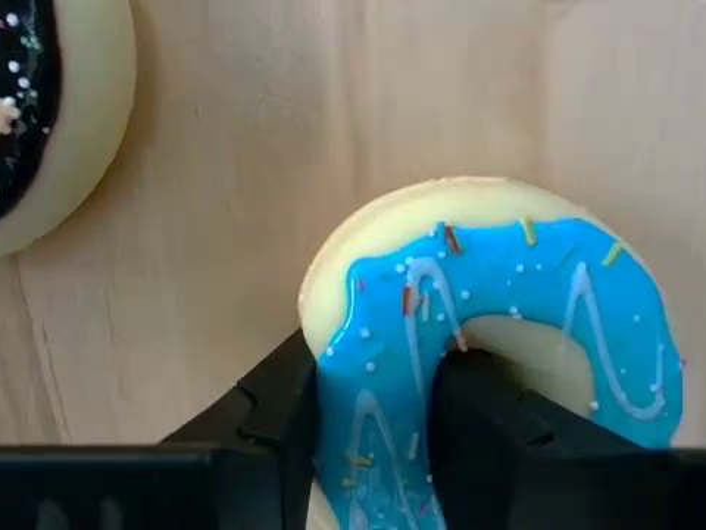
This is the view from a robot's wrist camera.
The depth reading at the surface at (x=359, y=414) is 82 mm.
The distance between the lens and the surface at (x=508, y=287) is 84 mm.
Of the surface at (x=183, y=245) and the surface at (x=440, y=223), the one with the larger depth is the surface at (x=183, y=245).
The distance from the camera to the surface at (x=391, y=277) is 81 mm.
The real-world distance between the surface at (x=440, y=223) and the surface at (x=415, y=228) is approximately 4 mm.
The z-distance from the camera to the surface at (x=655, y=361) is 89 mm.
